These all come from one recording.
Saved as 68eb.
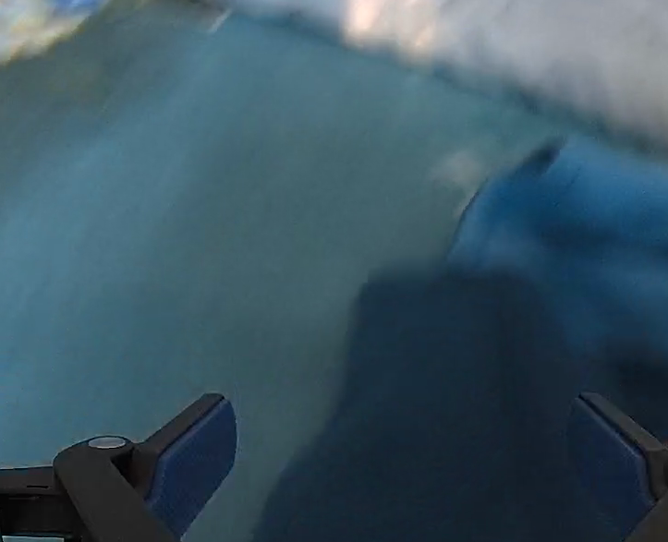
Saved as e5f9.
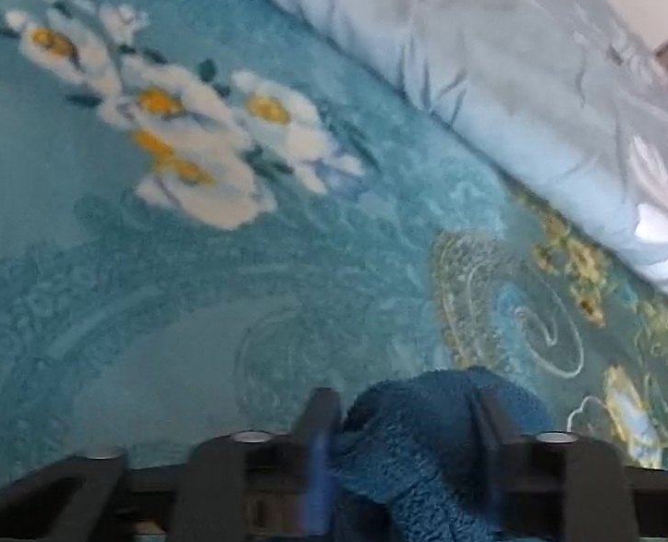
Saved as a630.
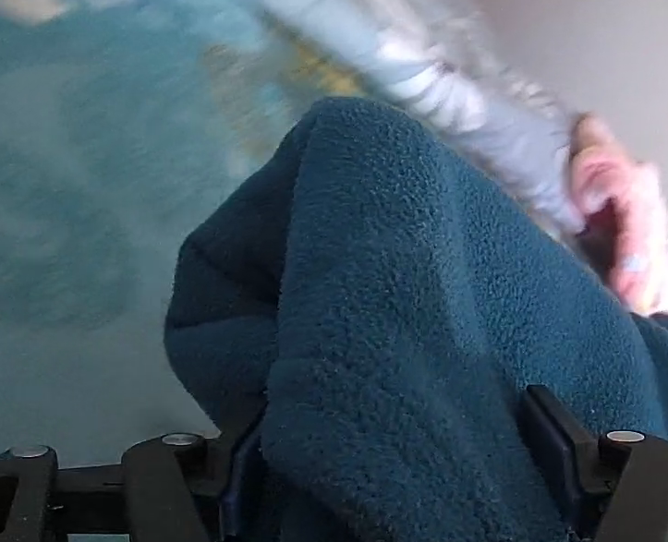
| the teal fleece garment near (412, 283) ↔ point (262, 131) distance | 368 millimetres |
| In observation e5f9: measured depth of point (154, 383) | 250 millimetres |
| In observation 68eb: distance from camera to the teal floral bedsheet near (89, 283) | 266 millimetres |
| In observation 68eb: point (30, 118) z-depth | 344 millimetres |
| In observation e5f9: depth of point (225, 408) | 265 millimetres |
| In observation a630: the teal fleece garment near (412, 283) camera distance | 126 millimetres |
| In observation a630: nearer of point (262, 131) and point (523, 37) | point (262, 131) |
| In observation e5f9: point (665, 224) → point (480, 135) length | 208 millimetres |
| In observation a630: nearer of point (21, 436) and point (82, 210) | point (21, 436) |
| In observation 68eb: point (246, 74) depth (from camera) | 439 millimetres |
